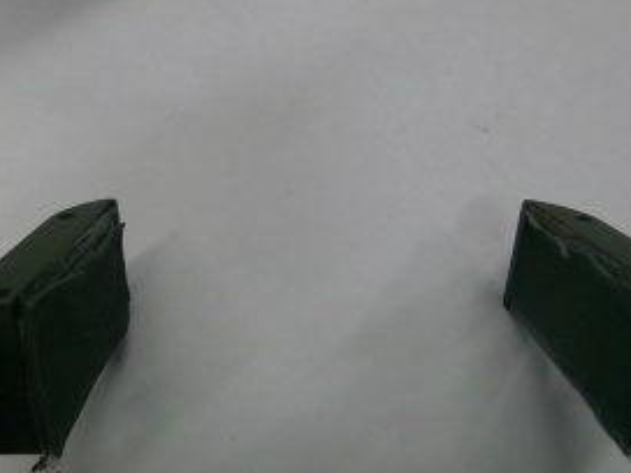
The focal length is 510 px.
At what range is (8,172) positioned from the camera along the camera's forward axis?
0.11m

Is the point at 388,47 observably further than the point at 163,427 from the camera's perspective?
Yes

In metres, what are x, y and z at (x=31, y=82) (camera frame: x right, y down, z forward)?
(-0.073, -0.040, 0.124)

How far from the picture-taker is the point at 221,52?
5.20 inches

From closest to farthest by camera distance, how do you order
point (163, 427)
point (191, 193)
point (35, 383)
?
point (35, 383)
point (163, 427)
point (191, 193)

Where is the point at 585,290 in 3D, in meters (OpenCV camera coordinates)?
(0.038, 0.008, 0.073)

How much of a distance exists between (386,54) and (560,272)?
3.16 inches

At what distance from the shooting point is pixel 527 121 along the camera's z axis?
0.420 ft

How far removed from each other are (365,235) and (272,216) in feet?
0.07

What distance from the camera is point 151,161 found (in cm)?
11.6

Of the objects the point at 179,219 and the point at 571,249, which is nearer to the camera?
the point at 571,249

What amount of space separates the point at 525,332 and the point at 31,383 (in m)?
0.09

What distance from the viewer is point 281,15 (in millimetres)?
139

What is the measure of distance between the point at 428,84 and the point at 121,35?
0.271ft

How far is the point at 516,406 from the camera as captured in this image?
0.10m

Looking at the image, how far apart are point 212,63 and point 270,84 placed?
0.66 inches

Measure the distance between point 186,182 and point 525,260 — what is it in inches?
2.85

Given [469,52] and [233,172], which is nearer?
[233,172]

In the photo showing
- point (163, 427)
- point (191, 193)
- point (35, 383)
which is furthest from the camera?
point (191, 193)

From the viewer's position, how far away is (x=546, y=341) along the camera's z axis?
0.09 metres

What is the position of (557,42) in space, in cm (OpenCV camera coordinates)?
(6.6, -5.3, 14.1)

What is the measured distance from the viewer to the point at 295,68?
13.1 centimetres

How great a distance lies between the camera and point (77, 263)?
0.07 metres
